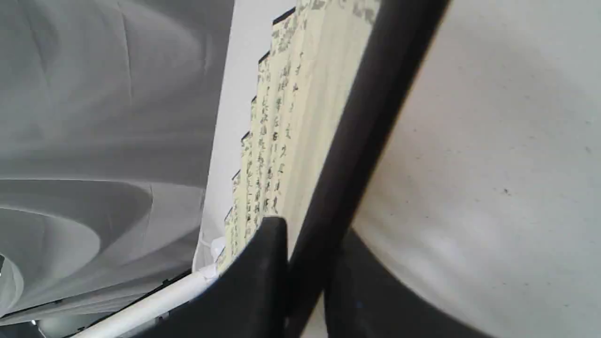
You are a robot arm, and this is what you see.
**Question:** What's the z-distance of pixel (x=130, y=275) from the camera, in centimetres?
**Answer:** 231.1 cm

**Question:** Is pixel (x=131, y=240) less than 400 cm away from where the picture was taken?
**Answer:** yep

**Question:** Not the pixel distance, the real one: how far is pixel (x=130, y=275) from pixel (x=405, y=309), in centimetres?
**Answer:** 253.0 cm

